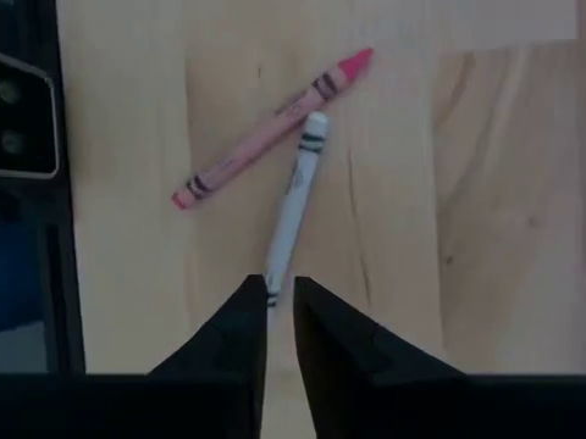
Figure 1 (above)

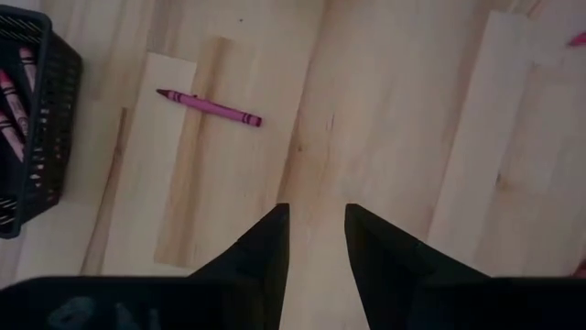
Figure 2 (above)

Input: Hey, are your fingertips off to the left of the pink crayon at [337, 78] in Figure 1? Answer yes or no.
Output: Yes.
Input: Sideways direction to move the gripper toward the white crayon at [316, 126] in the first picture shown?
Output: Right.
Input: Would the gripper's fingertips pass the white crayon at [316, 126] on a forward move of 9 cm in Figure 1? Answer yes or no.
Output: Yes.
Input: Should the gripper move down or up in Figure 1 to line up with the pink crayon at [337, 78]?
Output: Up.
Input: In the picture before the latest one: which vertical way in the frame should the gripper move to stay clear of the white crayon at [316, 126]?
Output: Down.
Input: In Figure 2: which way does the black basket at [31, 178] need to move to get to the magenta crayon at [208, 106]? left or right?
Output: Right.
